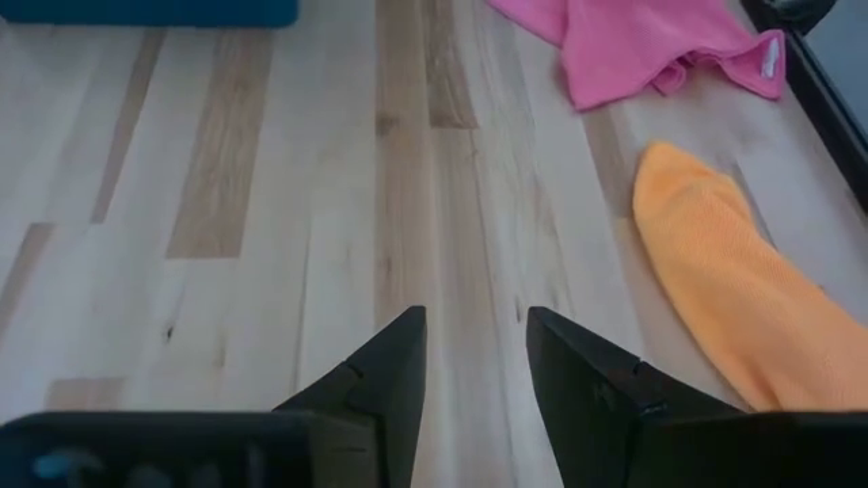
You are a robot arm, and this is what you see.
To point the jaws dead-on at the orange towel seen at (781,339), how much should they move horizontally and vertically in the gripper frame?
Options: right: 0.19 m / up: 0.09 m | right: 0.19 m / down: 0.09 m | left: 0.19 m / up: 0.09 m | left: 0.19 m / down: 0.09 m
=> right: 0.19 m / down: 0.09 m
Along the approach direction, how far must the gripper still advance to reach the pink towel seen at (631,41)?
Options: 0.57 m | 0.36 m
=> 0.36 m
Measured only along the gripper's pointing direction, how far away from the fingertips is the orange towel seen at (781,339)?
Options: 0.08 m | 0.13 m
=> 0.13 m
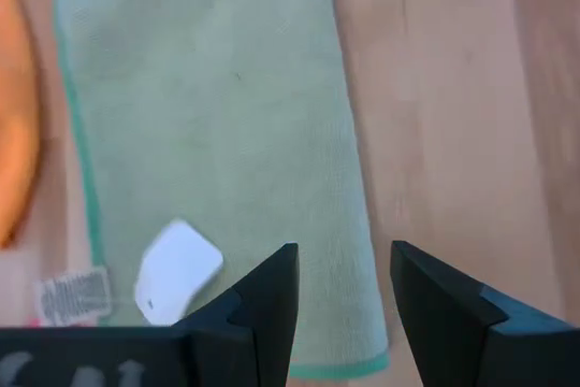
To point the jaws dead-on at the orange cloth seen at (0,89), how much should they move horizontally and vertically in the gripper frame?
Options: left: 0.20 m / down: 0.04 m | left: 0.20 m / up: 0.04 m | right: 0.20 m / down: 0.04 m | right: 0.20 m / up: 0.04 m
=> left: 0.20 m / up: 0.04 m
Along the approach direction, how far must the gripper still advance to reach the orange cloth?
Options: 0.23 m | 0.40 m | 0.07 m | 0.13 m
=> 0.13 m
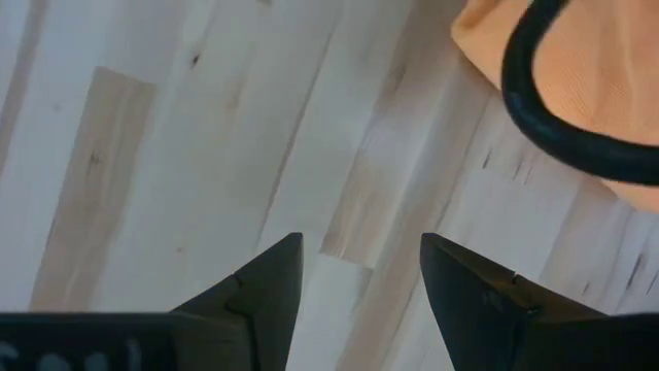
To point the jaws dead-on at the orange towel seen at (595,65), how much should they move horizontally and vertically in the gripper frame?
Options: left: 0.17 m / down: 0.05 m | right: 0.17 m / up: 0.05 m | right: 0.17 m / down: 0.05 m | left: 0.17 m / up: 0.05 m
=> right: 0.17 m / up: 0.05 m
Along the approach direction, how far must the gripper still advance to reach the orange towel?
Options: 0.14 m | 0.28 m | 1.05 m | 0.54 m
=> 0.14 m
